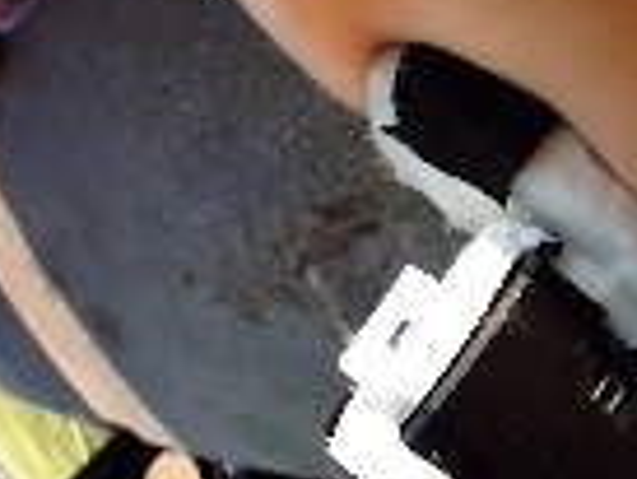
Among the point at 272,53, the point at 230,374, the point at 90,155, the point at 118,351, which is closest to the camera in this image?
the point at 272,53

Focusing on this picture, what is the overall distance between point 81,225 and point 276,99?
0.101m

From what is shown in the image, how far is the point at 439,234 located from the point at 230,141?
6.0cm

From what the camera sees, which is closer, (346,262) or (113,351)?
(346,262)

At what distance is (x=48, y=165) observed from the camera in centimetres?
12.1

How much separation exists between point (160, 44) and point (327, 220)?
69 mm

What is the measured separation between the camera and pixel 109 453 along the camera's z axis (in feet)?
1.007

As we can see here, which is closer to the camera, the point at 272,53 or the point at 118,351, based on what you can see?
the point at 272,53

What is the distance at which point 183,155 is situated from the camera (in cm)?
10.0

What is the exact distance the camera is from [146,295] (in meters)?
0.131

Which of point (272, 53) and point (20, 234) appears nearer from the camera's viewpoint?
point (272, 53)

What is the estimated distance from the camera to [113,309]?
14.4 centimetres

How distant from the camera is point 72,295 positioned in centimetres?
15.2

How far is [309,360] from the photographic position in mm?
117

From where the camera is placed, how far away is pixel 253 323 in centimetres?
11.8

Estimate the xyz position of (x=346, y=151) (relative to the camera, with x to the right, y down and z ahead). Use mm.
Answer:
(7, -22, 86)

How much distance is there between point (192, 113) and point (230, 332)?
0.250 feet

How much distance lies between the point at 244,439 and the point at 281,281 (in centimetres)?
9.9

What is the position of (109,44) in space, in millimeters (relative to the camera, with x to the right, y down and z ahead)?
(-62, -64, 92)

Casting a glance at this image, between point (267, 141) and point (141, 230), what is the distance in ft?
0.199

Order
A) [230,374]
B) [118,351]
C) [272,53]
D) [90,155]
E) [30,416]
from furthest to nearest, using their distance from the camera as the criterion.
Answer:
[30,416] > [118,351] > [230,374] > [90,155] > [272,53]

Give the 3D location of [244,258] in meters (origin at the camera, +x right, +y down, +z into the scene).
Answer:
(-0.023, 0.005, 0.108)

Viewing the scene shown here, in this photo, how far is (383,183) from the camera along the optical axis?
0.284 ft
